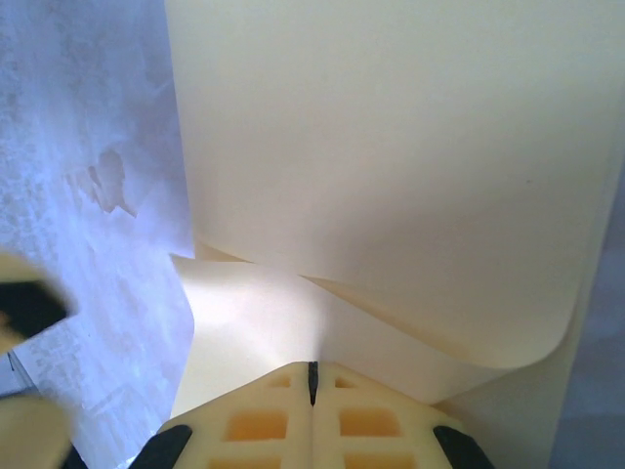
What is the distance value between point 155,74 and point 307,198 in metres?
0.069

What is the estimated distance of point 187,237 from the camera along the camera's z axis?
125 millimetres

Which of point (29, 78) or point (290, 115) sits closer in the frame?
point (290, 115)

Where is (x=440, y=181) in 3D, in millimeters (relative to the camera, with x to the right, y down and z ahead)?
(21, -10, 64)

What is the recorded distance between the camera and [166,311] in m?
0.151

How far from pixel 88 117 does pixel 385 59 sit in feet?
0.470

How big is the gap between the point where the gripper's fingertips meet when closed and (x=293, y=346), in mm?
11

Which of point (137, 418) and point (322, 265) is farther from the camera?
point (137, 418)

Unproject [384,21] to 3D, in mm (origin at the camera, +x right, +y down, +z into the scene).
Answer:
(12, -36, 64)

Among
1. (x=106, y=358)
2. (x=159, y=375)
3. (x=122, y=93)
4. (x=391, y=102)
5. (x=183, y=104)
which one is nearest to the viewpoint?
(x=391, y=102)

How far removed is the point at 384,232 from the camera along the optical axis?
0.073 metres

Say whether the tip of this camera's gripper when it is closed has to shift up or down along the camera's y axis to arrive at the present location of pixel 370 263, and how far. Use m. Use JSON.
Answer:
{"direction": "up", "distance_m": 0.030}

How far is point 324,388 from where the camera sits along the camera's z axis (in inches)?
3.02

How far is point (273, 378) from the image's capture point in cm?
8.1

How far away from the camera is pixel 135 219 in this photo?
151mm

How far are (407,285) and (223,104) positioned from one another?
6.4 cm

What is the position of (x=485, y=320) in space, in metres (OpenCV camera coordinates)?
(0.029, 0.014, 0.064)

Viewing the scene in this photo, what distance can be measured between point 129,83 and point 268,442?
0.122m

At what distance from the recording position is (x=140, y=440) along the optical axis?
219mm

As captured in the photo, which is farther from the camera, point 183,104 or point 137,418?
point 137,418

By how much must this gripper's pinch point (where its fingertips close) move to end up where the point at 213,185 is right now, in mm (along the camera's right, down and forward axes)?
(-29, -50, 15)

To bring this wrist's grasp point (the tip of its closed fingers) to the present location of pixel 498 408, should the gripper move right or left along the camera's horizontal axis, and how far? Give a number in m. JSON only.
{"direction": "right", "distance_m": 0.032}

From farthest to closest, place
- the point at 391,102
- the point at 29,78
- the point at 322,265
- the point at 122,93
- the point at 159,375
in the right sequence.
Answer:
1. the point at 29,78
2. the point at 159,375
3. the point at 122,93
4. the point at 322,265
5. the point at 391,102

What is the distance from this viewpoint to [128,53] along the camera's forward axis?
0.408 ft

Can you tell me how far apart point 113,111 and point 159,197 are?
0.131 feet

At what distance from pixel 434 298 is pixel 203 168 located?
0.074m

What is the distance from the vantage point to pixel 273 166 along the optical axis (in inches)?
3.55
